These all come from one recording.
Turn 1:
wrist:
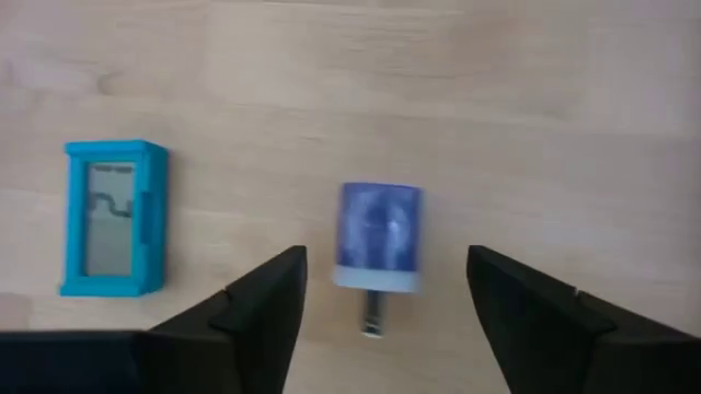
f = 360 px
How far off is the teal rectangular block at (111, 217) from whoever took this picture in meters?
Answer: 0.145 m
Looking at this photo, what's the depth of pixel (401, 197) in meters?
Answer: 0.119 m
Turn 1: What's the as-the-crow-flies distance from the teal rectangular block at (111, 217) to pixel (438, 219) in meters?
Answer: 0.135 m
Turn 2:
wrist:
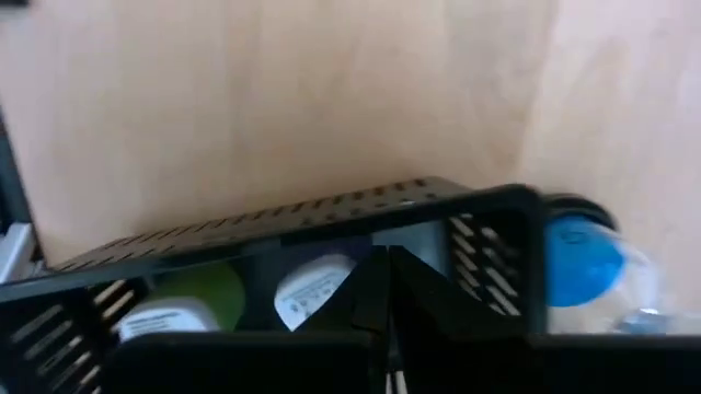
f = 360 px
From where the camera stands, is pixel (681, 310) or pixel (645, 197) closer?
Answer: pixel (645, 197)
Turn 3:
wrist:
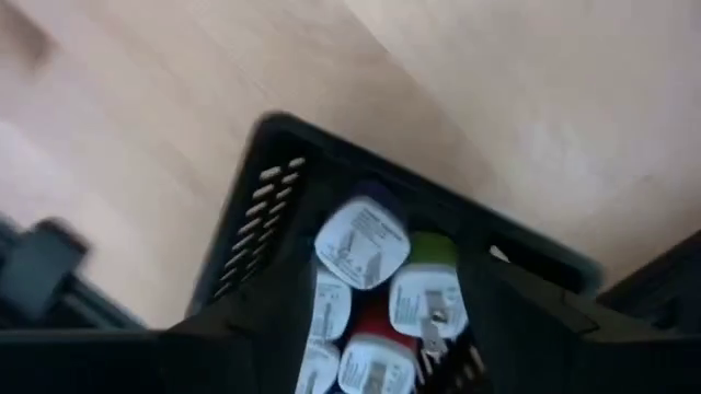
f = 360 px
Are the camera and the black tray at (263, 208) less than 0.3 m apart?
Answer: yes
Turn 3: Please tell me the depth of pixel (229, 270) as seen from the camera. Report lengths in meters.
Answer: 0.124 m
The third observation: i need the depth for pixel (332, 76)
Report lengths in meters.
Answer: 0.144 m
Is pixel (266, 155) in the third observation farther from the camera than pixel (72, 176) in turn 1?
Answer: no
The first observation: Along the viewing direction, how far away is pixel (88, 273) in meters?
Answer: 0.145 m
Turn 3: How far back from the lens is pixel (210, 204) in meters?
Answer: 0.165 m
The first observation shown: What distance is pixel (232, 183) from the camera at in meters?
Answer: 0.153 m
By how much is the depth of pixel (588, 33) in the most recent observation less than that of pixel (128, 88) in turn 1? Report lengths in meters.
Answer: 0.028 m
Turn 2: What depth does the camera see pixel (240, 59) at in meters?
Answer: 0.117 m
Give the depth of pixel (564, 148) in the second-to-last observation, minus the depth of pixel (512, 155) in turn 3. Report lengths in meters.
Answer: -0.021 m
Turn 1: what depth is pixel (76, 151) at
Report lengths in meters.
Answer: 0.145 m
